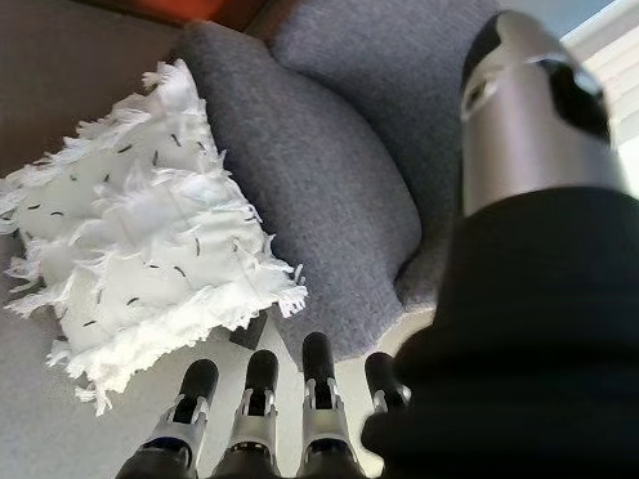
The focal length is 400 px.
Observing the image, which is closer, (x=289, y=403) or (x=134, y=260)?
(x=134, y=260)

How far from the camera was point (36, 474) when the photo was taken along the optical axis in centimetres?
50.7

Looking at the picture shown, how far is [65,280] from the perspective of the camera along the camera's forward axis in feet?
1.776

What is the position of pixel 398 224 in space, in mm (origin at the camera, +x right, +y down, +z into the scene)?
(169, -31, 880)

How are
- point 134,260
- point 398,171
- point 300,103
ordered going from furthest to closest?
point 398,171 > point 300,103 > point 134,260

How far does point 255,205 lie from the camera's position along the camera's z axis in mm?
614

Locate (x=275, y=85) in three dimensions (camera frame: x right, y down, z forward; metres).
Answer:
(-0.080, -0.270, 0.716)

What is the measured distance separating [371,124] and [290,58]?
1.061 ft

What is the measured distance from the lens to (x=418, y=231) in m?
0.981

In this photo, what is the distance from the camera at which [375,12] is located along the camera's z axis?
0.822 meters

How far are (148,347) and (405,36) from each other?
0.807m

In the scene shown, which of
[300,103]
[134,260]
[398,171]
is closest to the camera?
[134,260]

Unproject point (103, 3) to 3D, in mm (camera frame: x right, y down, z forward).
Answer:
(-573, -625, 1060)

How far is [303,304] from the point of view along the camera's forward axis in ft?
1.938

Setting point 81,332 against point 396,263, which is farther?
point 396,263

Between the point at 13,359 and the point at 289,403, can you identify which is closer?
the point at 13,359

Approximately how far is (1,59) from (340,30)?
2.196 ft

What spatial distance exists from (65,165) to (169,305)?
0.828 ft

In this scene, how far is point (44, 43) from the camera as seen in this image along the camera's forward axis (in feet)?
2.821

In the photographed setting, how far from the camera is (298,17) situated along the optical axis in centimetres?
75.6

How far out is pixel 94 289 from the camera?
0.529m

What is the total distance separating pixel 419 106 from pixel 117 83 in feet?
2.417

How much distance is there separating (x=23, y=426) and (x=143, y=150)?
1.408 feet
